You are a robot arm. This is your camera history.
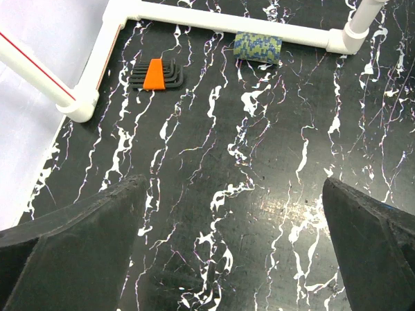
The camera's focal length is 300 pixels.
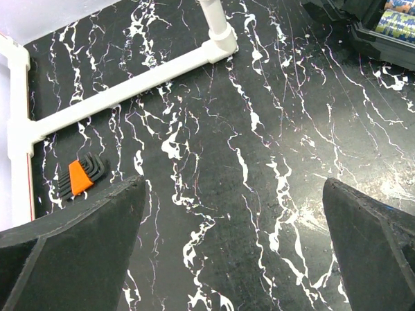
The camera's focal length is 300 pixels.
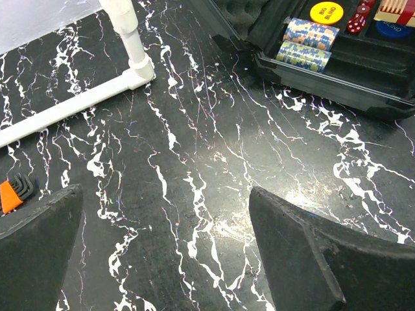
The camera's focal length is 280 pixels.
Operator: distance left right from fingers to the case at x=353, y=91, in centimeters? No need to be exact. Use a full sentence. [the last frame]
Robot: Taken left-right from the claw, the case at x=353, y=91 is located 24 centimeters right.
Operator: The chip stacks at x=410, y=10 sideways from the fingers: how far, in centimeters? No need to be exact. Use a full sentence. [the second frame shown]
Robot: Compared with the fingertips, the chip stacks at x=410, y=10 sits off to the side by 22 centimeters right.
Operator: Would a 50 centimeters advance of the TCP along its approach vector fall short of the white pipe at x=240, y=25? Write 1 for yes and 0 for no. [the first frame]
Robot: 0
